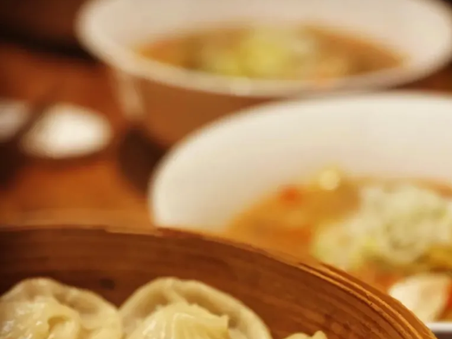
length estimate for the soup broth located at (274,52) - 136 millimeters
